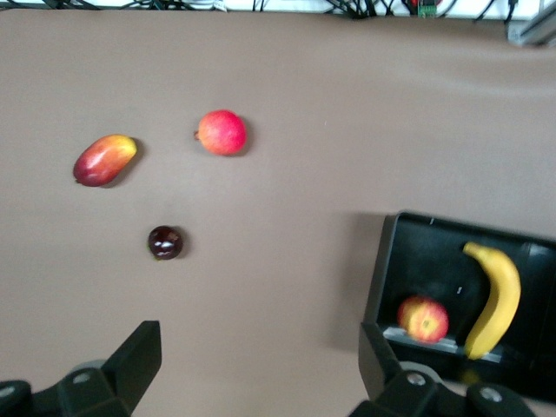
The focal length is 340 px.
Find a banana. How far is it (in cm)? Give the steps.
Location: (495, 319)
Opposite edges: (491, 247), (492, 347)
Apparent span = √((492 − 491)² + (347 − 247)²) = 100 px
Real span ≈ 16.6 cm
Depth = focal length × real span ÷ apparent span = 340 × 16.6 ÷ 100 = 56.4 cm
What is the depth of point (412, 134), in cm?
57.9
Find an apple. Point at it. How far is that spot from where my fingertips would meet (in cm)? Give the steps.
Where the fingertips would meet: pixel (259, 339), depth ≈ 16.4 cm
Apple: pixel (421, 316), depth ≈ 52.9 cm
Forward = object depth − fingertip depth = 52.9 − 16.4 = 36.5 cm
Right of the fingertips ≈ 23.3 cm
Down from the fingertips ≈ 10.3 cm
Total distance = √(forward² + right² + down²) = √(36.5² + 23.3² + 10.3²) = 44.5 cm
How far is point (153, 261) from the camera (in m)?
0.626
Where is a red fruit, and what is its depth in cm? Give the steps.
Location: (222, 134)
Opposite edges: (205, 115), (239, 149)
Apparent span = √((239 − 205)² + (149 − 115)²) = 48 px
Real span ≈ 7.7 cm
Depth = focal length × real span ÷ apparent span = 340 × 7.7 ÷ 48 = 54.5 cm
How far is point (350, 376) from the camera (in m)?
0.609
